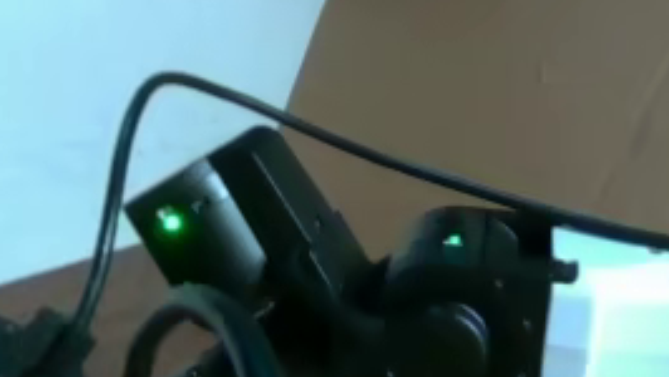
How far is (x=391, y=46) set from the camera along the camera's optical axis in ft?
3.34

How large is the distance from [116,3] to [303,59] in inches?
14.89

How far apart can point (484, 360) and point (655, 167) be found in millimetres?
685

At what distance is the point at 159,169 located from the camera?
0.93 metres

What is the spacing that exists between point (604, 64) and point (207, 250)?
2.311ft

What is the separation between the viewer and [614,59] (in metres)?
0.90

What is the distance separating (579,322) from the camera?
0.916 feet

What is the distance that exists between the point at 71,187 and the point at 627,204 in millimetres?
597

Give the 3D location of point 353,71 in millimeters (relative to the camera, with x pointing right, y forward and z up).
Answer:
(23, 1049, 150)

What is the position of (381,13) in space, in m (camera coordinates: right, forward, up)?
(0.057, 1.017, 0.218)

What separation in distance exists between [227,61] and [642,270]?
70.1cm

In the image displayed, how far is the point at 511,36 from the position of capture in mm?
945

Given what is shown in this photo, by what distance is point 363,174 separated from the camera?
1.07 m

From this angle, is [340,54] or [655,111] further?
[340,54]

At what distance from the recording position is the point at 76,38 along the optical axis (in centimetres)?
71.6

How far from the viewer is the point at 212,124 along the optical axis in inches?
38.12

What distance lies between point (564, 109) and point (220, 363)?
0.69 m

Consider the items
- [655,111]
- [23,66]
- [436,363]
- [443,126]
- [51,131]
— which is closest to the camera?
[436,363]

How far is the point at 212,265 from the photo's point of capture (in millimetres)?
309

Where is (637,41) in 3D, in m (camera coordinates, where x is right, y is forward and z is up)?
(0.324, 0.883, 0.158)

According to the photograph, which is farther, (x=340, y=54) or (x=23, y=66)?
(x=340, y=54)

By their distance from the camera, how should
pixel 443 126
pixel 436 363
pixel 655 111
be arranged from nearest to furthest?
pixel 436 363, pixel 655 111, pixel 443 126

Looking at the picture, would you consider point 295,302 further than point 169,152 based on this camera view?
No
